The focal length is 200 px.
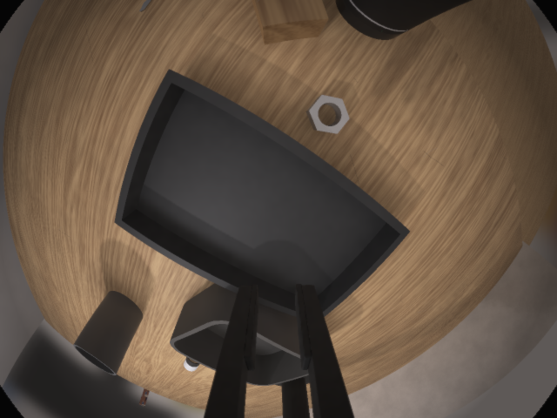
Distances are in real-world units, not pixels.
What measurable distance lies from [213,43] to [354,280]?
23.3cm

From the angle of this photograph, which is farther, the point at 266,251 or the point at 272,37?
the point at 266,251

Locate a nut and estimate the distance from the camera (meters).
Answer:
(336,107), 0.130 meters

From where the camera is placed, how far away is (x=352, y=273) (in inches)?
7.16

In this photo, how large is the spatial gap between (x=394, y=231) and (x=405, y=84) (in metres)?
0.128

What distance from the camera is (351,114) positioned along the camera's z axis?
0.459 ft

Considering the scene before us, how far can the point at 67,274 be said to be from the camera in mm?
207

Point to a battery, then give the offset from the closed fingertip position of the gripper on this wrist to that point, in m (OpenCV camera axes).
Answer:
(191,364), offset (-0.143, 0.217, 0.159)

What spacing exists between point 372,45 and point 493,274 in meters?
0.485

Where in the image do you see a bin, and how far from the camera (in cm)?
(211, 338), 22.6 cm

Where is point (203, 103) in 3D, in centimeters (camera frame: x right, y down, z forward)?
(-5.6, -7.8, 13.1)

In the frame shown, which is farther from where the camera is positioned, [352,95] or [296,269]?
[296,269]

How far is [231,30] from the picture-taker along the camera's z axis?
0.362 ft

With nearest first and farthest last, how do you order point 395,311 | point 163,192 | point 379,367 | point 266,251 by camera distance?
point 163,192, point 266,251, point 395,311, point 379,367

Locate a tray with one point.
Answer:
(248, 202)

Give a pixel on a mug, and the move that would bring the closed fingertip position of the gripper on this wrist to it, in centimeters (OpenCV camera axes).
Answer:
(110,332), offset (-20.8, 11.5, 7.2)

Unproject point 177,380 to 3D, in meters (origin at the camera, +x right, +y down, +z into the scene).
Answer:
(-0.265, 0.450, 0.355)

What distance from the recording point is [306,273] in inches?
7.66

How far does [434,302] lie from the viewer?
24.4 cm

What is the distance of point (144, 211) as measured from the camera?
16.3cm

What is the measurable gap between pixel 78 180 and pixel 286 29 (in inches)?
9.77

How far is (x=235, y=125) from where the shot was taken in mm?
139
